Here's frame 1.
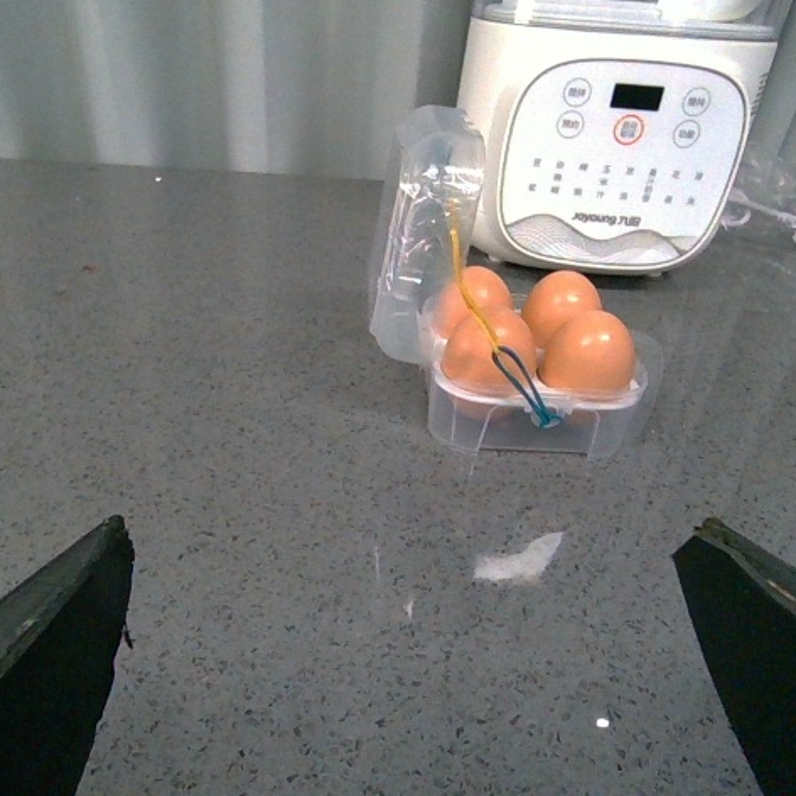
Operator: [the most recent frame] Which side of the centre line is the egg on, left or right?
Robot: Right.
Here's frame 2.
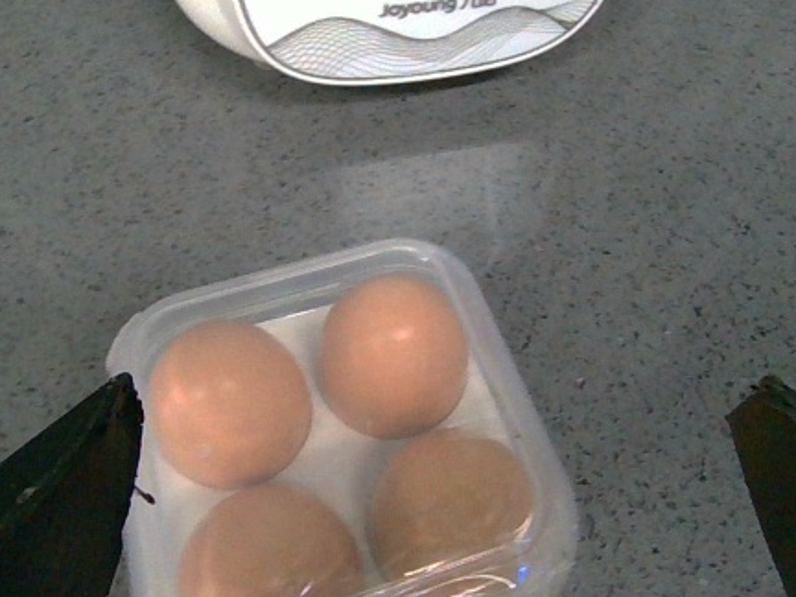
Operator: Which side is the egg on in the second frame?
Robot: Left.
